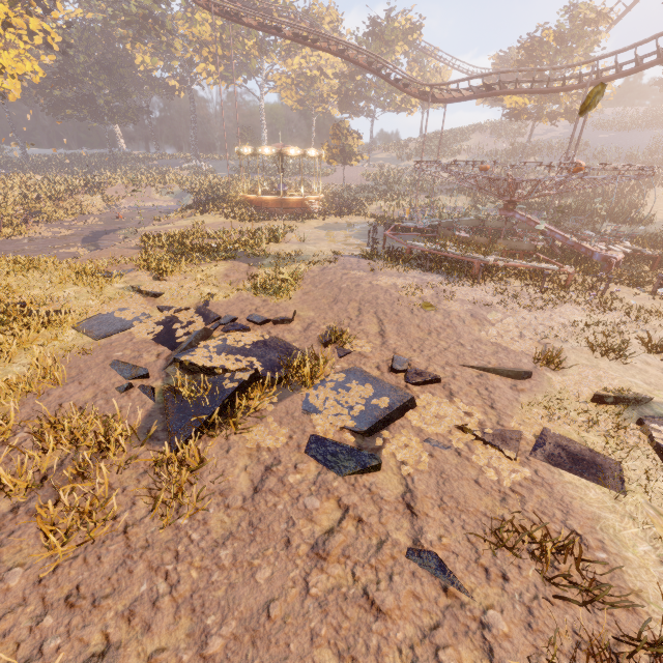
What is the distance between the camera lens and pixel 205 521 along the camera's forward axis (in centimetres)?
410

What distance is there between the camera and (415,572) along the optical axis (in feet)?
12.0

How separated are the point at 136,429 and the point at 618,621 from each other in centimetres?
658

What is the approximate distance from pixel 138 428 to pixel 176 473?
59.3 inches

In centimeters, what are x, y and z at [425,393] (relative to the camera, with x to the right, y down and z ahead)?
(186, 123, 659)

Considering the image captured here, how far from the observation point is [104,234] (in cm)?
2095

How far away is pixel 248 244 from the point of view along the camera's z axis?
15.9 m

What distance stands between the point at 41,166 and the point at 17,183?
3239cm

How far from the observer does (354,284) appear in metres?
11.7

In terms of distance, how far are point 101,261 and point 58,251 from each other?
7.13 meters

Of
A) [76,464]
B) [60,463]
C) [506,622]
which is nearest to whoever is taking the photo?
[506,622]

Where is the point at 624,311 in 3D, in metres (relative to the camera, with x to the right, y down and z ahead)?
(8.75, -0.60, 9.91)

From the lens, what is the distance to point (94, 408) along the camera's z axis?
5.68 metres

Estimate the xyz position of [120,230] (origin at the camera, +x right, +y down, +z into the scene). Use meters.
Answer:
(-13.90, -6.66, 21.86)

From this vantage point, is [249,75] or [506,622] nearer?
[506,622]

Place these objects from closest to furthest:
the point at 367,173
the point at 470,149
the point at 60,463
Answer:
the point at 60,463, the point at 367,173, the point at 470,149

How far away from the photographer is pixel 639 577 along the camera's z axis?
3.67 meters

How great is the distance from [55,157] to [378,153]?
58940mm

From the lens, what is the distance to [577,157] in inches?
1770

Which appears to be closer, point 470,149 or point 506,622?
point 506,622

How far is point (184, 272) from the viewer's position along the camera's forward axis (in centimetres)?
1212

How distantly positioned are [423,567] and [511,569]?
99cm

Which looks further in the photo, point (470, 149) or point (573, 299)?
point (470, 149)
